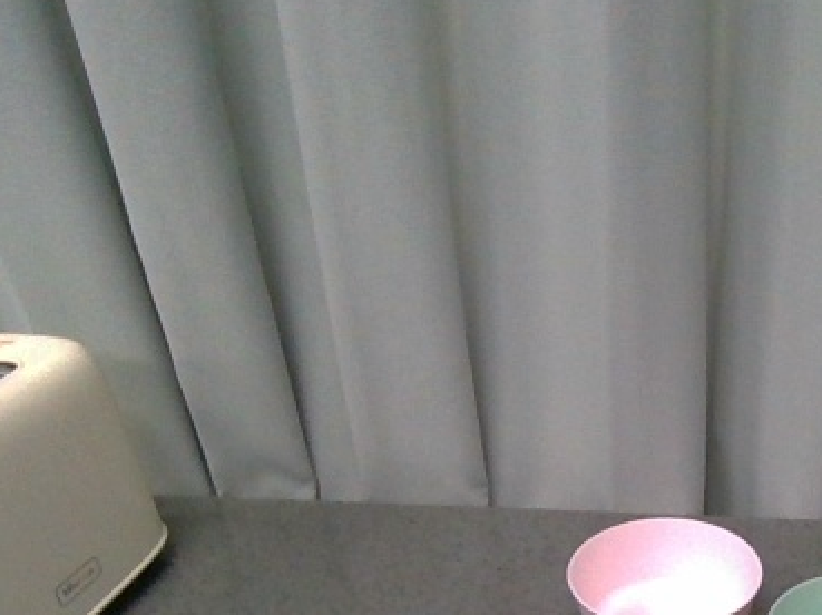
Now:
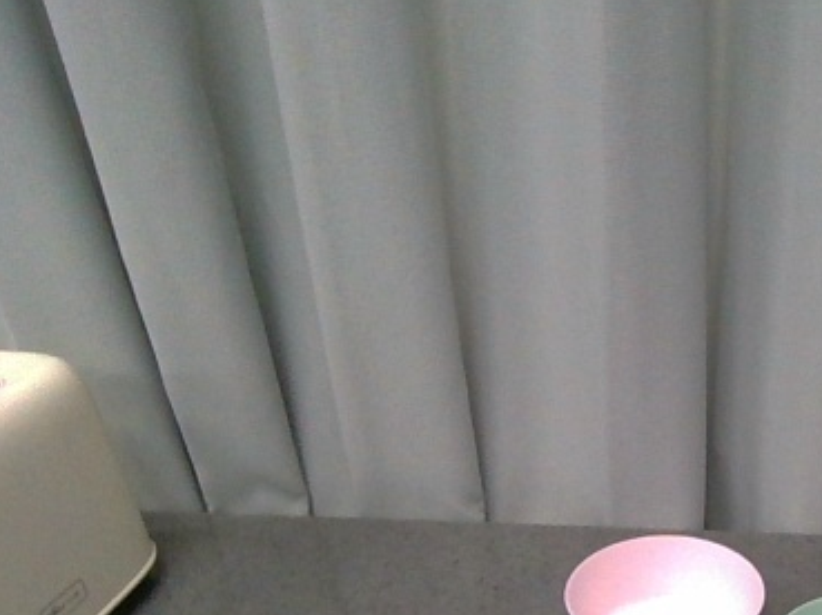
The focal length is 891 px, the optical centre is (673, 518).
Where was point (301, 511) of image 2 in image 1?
[309, 495]
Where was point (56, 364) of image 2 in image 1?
[72, 348]
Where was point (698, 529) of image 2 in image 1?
[697, 513]
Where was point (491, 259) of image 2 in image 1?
[496, 247]
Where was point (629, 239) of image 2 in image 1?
[631, 228]
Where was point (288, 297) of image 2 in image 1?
[297, 284]
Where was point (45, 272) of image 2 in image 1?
[60, 259]
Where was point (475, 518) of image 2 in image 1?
[479, 502]
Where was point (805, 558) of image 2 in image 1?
[802, 541]
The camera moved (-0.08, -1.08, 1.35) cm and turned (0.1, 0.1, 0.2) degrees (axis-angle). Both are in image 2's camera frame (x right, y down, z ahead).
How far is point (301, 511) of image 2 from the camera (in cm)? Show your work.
Match in image 1: (309, 495)
Lens distortion: small
Without the rotation = (309, 495) rotated by (-0.1, -0.1, -0.2) degrees = (307, 498)
Shift in y = 498 − 511 = -13 px
Pixels from centre = 498 − 518 = -20 px
Depth = (focal length × move down − pixels from centre × move ahead) ÷ shift = (891 × (-1.08) − (-20) × 1.35) ÷ (-13) = (-962.28 − (-27)) ÷ (-13) = -935.28 ÷ (-13) = 71.9 cm
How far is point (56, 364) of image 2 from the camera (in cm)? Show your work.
Match in image 1: (72, 348)
Lens distortion: too large to triangulate
Estimated depth ≈ 54.6 cm
